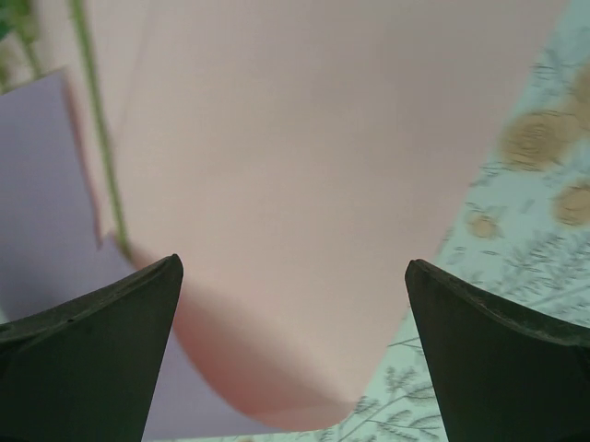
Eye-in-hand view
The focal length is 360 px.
* **distance camera to the spot at (440, 178):** 20.6 centimeters
* **which nearer the pink paper at pixel (304, 138) vs the stalk at pixel (103, 130):** The pink paper
* **the spot at (206, 200) depth value:** 26.8 centimeters
* **the stalk at pixel (103, 130) ↔ the pink paper at pixel (304, 138) distance:** 18.0 centimeters
* **Distance (the spot at (544, 268), the spot at (366, 262)):** 9.5 centimeters
* **the spot at (544, 268) range from camera:** 19.1 centimeters
* **farther from viewpoint the spot at (519, 18) vs the spot at (59, 313):** The spot at (519, 18)
* **the spot at (29, 53) range from camera:** 32.5 centimeters
